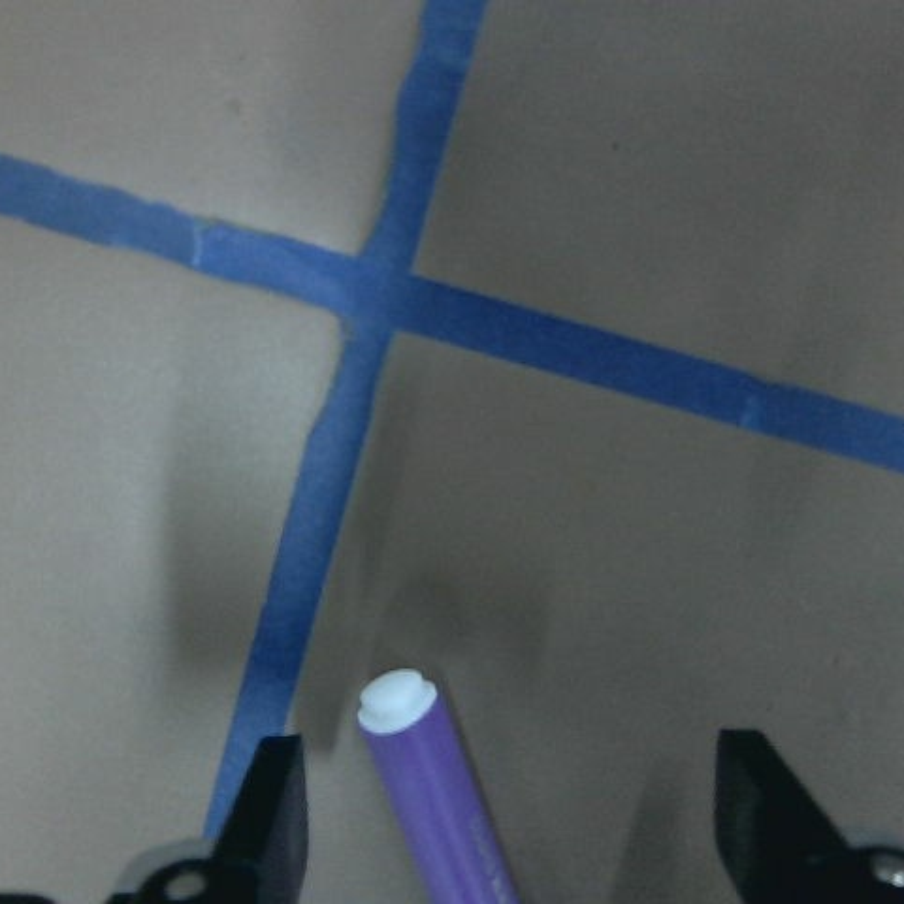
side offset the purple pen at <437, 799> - 1.3 centimeters left.
